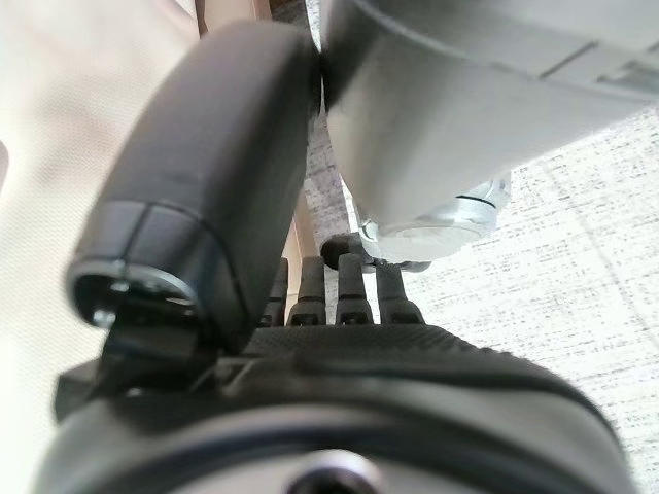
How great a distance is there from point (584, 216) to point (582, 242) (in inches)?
1.67

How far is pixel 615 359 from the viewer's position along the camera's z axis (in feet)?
1.609

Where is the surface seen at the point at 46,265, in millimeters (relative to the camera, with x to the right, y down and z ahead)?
(-239, 18, 290)

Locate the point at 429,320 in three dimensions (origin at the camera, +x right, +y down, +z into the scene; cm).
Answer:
(22.9, 13.8, 57.1)

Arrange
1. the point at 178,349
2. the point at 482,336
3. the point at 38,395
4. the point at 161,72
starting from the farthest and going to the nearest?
the point at 482,336, the point at 161,72, the point at 38,395, the point at 178,349

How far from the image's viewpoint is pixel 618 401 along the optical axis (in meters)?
0.487

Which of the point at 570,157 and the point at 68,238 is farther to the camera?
the point at 570,157

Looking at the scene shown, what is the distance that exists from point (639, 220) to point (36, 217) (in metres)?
0.803

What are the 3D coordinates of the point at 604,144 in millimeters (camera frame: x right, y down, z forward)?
(490, -165, 505)

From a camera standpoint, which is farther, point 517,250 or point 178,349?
point 517,250

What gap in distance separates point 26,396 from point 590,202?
779 millimetres

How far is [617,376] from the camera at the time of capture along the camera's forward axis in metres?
0.489

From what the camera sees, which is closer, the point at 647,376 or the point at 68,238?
the point at 68,238

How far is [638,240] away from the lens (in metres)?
0.489

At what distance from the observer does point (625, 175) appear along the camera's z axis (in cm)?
49.6

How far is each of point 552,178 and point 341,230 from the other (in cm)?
36.8

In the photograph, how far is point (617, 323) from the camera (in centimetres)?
49.2

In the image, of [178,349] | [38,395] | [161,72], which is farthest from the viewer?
[161,72]

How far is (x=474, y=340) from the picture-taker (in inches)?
21.59

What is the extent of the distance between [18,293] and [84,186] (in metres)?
0.114

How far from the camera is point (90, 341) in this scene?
0.296m

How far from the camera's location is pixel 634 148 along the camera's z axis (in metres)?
0.493
